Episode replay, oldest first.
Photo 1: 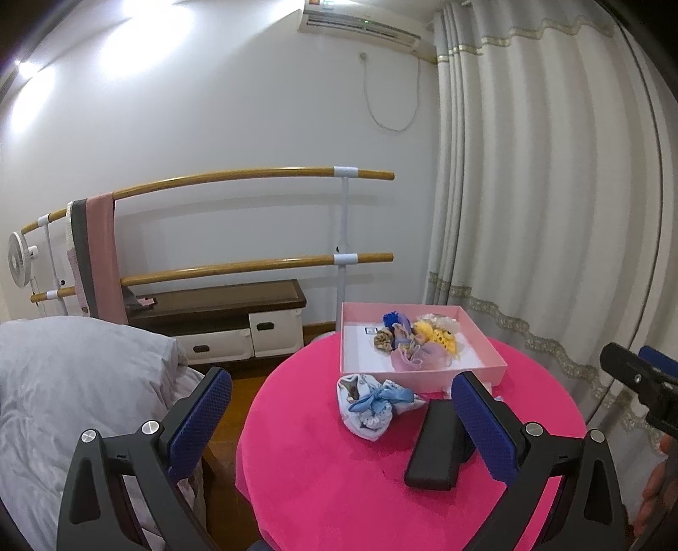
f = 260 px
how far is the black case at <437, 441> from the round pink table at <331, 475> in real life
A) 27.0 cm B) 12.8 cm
B
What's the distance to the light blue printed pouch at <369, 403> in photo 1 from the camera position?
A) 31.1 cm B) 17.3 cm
A
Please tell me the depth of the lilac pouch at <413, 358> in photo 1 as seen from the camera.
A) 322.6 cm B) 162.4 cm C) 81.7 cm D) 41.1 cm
D
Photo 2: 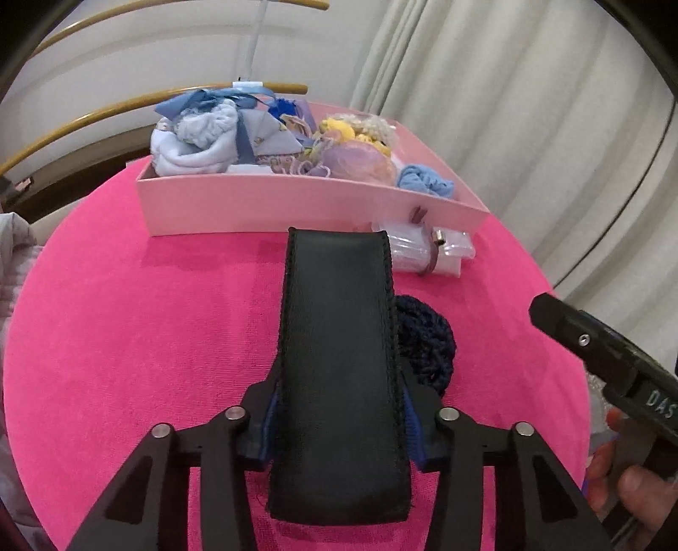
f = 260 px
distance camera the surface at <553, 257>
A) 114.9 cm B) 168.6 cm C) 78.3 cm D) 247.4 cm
C
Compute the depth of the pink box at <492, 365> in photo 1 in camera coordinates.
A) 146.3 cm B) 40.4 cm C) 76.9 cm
B
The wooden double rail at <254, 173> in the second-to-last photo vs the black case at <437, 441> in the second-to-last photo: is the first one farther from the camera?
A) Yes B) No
A
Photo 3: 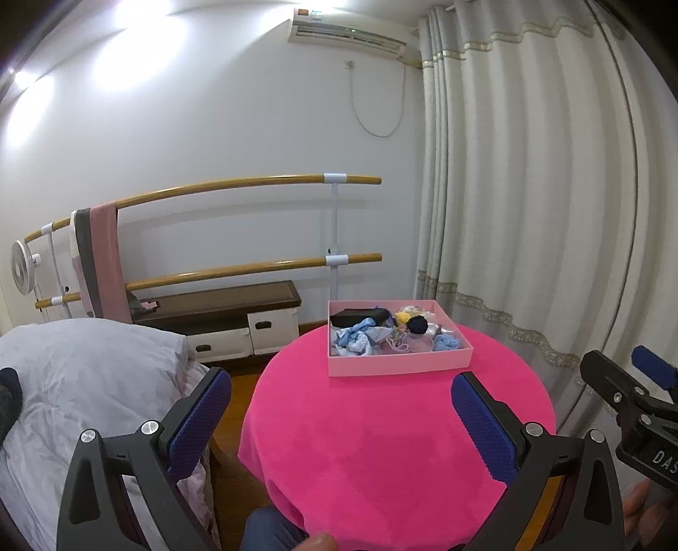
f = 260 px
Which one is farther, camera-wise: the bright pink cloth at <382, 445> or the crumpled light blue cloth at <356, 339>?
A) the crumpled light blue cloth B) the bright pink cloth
A
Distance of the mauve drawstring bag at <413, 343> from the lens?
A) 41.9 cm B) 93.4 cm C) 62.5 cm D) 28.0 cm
C
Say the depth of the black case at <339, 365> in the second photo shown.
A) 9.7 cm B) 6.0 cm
A
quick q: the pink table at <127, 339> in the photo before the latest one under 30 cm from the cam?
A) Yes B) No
A
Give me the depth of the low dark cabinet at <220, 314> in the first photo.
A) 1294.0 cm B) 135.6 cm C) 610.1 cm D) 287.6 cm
B
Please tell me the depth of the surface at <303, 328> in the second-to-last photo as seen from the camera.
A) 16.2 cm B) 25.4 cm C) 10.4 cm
C
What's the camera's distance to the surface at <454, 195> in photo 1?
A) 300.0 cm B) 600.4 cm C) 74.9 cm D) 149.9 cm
D
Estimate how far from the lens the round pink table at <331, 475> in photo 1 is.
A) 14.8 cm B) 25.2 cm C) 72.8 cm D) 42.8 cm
B
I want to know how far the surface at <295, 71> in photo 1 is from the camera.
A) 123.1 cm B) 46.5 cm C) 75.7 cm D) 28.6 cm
A
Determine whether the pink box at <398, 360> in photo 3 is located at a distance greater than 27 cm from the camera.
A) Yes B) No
A
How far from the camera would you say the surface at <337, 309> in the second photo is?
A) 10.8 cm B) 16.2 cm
A
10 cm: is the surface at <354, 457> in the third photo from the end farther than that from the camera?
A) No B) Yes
B
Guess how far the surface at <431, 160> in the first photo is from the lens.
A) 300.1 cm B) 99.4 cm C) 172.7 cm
C
